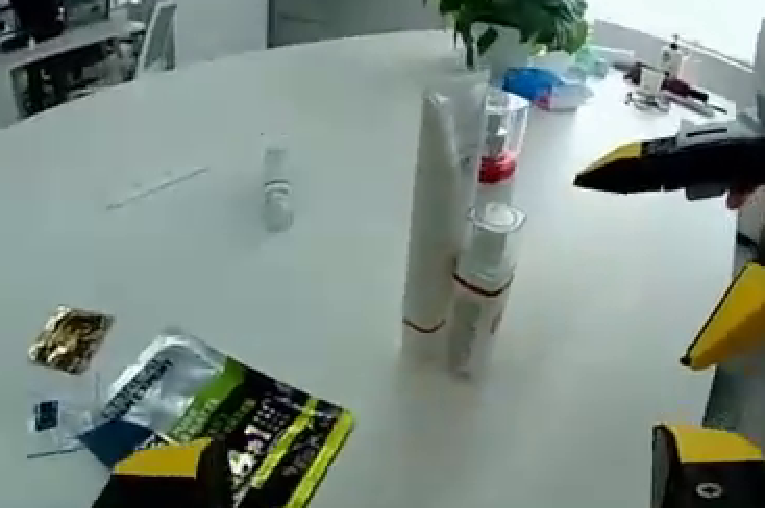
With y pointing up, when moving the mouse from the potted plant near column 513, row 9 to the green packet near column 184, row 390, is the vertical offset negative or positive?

Negative.

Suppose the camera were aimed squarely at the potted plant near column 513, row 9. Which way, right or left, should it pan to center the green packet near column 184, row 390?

Left.

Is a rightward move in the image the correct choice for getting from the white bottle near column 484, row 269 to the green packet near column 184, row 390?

No.

